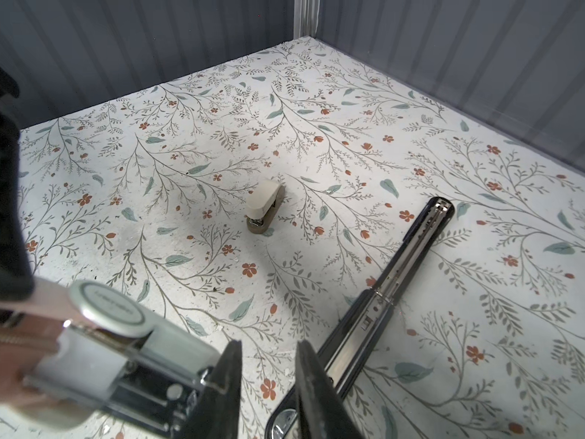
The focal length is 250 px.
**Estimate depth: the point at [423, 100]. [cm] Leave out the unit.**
46.6

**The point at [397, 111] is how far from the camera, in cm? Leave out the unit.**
44.5

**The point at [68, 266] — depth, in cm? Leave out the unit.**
26.0

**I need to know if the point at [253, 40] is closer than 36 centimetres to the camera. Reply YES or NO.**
NO.

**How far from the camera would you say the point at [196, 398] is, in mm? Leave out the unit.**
73

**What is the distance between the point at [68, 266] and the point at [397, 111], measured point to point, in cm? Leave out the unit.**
52.8

